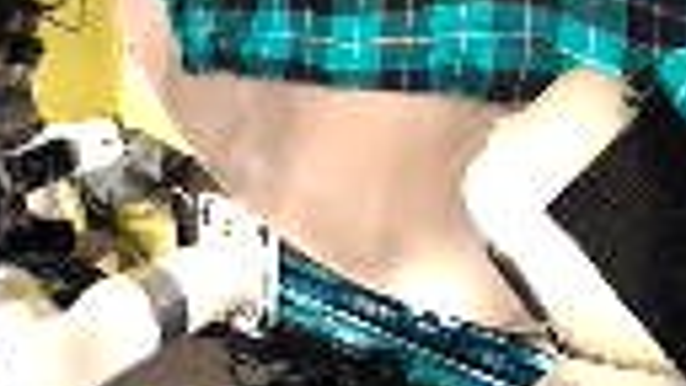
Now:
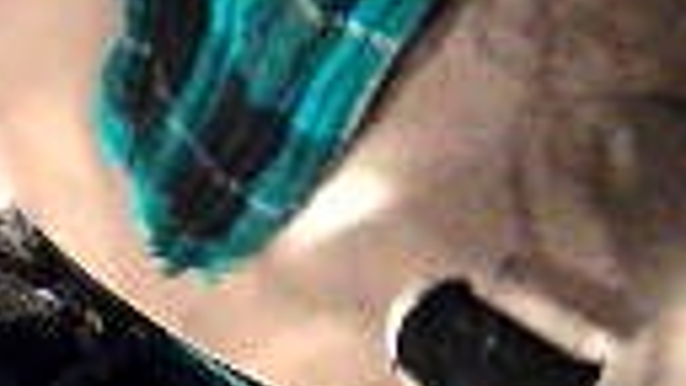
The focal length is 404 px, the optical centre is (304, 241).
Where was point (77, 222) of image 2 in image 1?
[420, 273]
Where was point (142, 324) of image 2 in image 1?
[387, 366]
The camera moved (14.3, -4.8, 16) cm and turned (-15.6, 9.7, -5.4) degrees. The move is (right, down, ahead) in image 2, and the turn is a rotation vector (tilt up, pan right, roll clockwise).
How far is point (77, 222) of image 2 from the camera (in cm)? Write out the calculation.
Match in image 1: (420, 273)
Lens distortion: too large to triangulate
Depth ≈ 16.8 cm
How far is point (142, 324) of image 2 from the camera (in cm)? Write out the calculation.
Match in image 1: (387, 366)
Lens distortion: too large to triangulate
Depth ≈ 31.8 cm
